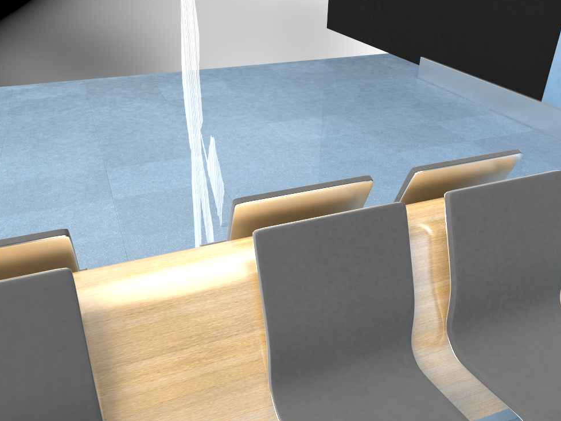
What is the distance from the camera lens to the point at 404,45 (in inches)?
269

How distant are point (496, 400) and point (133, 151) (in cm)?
318

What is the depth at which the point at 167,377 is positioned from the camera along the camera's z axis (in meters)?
1.43

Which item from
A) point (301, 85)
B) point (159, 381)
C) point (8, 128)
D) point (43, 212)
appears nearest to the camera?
point (159, 381)

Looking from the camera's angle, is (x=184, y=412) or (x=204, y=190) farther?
(x=204, y=190)

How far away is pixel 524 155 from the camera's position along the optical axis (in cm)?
413

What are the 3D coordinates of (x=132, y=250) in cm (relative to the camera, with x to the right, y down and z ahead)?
(-84, 23, 287)

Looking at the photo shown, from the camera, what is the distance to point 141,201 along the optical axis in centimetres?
337

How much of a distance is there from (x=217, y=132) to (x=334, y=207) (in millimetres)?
2899

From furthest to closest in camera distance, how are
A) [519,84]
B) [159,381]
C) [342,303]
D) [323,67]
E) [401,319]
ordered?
[323,67] > [519,84] > [401,319] > [342,303] > [159,381]

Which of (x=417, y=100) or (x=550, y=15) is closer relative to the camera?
(x=550, y=15)

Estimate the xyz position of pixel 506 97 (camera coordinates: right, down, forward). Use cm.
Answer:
(217, -108, 490)

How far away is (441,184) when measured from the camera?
1.88 m

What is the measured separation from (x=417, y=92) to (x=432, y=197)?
3.95 meters

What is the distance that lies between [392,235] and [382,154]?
8.70ft

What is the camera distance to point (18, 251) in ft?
4.48

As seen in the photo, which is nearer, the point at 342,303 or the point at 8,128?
the point at 342,303

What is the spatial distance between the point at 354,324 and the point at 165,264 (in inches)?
23.3

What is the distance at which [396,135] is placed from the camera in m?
4.46

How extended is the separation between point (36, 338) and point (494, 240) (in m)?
1.40

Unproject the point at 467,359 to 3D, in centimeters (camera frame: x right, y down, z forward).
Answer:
(62, 49, 169)

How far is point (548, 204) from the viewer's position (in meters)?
1.76

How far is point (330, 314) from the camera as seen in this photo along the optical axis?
151cm
